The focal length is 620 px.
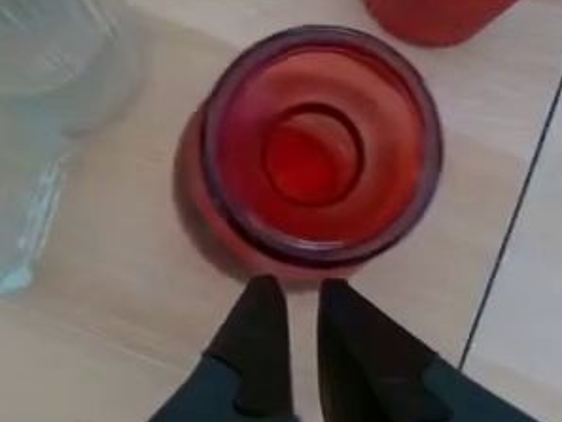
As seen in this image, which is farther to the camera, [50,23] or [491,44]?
[491,44]

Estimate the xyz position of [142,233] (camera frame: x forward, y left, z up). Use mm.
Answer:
(212, 48, -8)

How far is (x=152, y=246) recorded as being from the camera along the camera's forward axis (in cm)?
21.2

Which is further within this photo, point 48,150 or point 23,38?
point 48,150

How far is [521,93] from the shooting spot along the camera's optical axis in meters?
0.224

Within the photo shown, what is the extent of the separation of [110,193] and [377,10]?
11.2cm

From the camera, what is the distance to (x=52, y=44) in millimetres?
133

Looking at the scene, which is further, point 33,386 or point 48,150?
point 33,386

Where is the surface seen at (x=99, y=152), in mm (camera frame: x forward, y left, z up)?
(210, 63, 20)

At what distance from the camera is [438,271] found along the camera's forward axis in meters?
0.221

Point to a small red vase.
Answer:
[318,150]

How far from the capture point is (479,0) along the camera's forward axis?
0.572ft

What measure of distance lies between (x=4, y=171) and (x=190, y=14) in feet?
0.309

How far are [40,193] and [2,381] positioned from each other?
10.8cm

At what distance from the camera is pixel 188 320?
0.213m

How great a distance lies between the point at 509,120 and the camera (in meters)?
0.224

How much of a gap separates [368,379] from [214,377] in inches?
0.71

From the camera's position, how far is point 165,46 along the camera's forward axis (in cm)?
21.4
